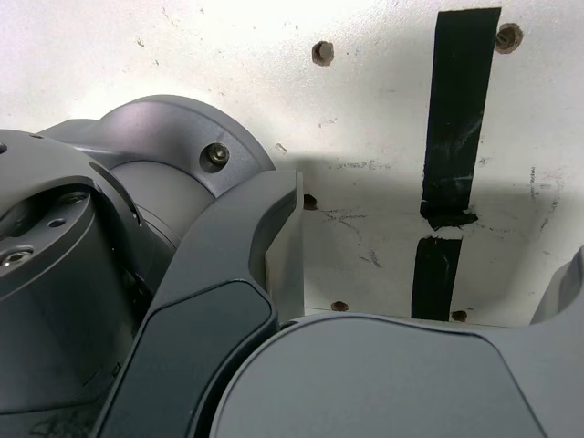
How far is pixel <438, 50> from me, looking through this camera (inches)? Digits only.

4.8

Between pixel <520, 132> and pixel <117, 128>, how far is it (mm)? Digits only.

160

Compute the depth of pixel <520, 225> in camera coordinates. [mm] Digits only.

149

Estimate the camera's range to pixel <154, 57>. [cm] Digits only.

14.5

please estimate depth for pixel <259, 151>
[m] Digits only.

0.152

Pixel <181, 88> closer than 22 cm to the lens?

yep

